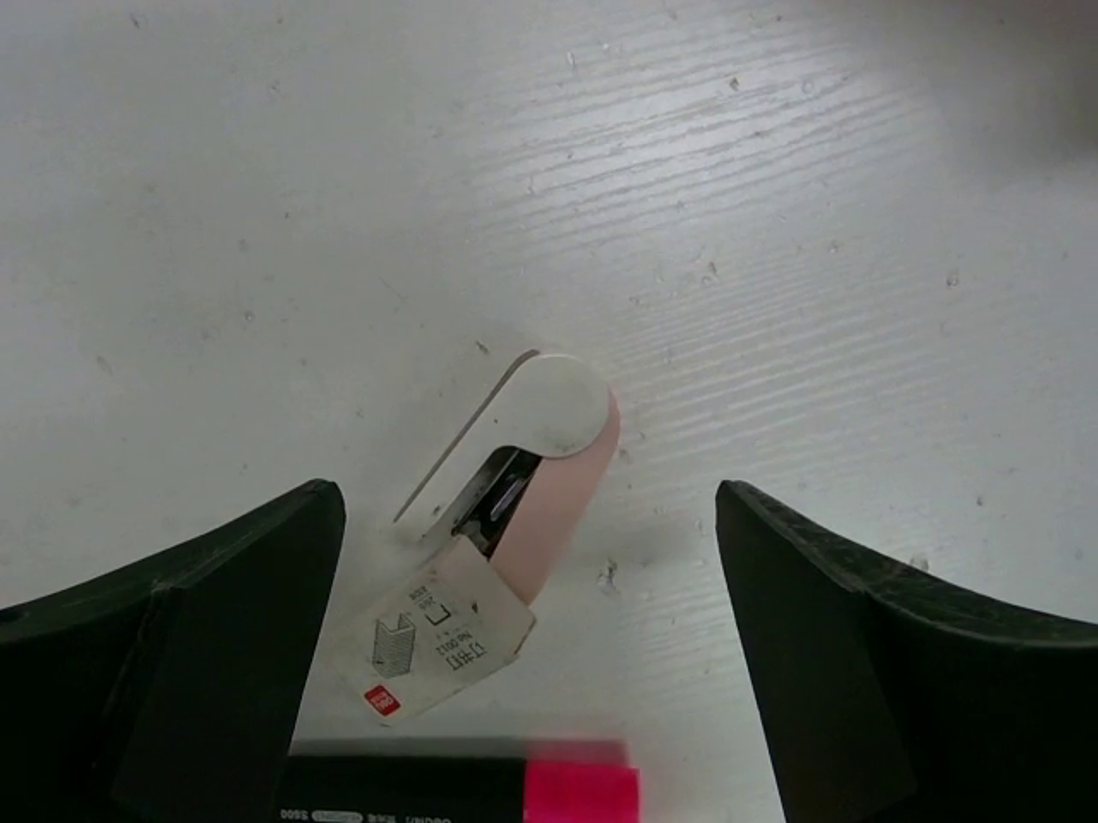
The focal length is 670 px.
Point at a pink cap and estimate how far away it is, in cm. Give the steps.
Pixel: (567, 792)
Opposite edges: (525, 792), (639, 792)
Span in pixels = 639 - 525 = 114 px
Physical span ≈ 3.1 cm
Depth = focal length * physical span / span in pixels = 670 * 3.1 / 114 = 18.2 cm
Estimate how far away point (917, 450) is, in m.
0.190
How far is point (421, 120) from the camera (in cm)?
18.3
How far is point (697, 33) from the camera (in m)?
0.182
